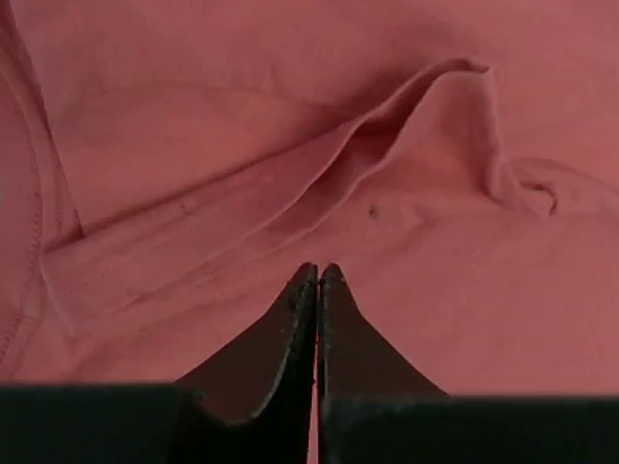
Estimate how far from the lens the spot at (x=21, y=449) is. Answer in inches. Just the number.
1.3

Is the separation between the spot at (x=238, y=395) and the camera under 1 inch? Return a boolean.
False

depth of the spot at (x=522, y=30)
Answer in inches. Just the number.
10.1

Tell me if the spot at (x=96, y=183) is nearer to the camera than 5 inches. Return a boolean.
False

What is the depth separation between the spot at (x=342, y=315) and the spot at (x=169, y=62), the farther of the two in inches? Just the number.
4.4

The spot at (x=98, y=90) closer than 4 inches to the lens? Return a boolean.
False

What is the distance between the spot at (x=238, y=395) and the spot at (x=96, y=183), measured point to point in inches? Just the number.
6.9

